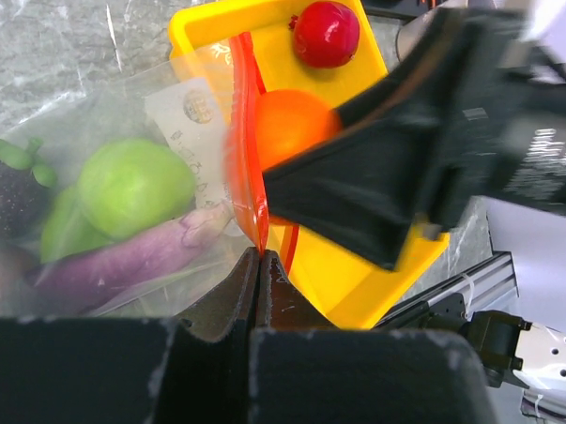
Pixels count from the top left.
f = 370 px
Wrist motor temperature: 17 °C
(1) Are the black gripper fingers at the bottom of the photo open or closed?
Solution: They look closed, with their tips together at the edge of the bag.
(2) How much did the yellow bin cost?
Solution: Can't tell from the photo.
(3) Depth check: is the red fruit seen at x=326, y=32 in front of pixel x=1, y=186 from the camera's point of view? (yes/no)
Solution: no
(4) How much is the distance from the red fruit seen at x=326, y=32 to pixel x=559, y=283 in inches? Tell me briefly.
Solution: approx 24.5 inches
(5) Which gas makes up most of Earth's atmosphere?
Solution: Nitrogen makes up most of Earth's atmosphere.
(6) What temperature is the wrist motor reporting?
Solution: The wrist motor is reporting 17 °C.
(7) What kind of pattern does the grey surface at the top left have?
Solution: A mottled, speckled pattern.
